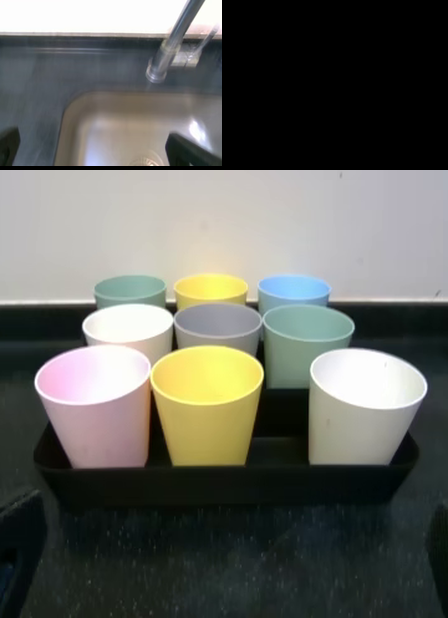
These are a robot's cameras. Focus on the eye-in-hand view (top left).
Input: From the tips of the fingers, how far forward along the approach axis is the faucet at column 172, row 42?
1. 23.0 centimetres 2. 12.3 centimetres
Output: 1
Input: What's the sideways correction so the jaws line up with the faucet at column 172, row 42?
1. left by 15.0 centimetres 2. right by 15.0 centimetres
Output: 2
